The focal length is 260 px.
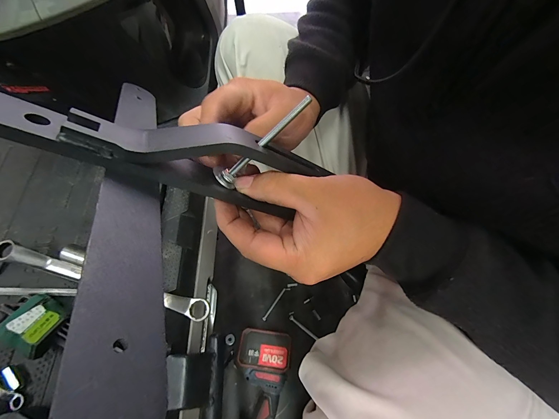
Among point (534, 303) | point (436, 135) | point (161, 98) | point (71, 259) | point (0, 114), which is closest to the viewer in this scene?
point (0, 114)

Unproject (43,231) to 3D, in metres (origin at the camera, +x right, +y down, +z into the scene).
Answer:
(-0.316, 0.030, 0.353)

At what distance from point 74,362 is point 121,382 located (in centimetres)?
1.5

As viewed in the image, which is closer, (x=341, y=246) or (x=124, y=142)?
(x=124, y=142)

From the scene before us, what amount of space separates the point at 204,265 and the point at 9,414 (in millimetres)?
236

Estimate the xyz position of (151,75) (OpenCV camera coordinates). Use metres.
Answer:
(-0.203, -0.213, 0.418)

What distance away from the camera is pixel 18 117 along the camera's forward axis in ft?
0.436

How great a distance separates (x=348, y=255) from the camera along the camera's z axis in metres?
0.182

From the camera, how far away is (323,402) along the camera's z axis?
177 mm

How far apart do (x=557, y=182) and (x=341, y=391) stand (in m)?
0.181

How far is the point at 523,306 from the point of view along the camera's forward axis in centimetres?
17.6

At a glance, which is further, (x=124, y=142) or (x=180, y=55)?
(x=180, y=55)

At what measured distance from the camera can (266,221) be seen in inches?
8.98

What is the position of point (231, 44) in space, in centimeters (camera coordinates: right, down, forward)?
(-6.8, -23.5, 37.5)

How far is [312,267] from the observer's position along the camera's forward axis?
0.179m

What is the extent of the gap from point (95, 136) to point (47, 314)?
25.9cm

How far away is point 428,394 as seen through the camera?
0.532 feet

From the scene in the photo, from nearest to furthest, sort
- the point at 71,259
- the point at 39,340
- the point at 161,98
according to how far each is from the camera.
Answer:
the point at 39,340
the point at 71,259
the point at 161,98

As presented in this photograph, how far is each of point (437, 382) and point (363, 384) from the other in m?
0.046

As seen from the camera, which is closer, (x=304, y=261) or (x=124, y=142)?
(x=124, y=142)

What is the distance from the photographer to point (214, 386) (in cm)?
31.0

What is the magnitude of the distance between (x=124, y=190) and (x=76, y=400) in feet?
0.339

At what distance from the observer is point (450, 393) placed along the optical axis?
163mm
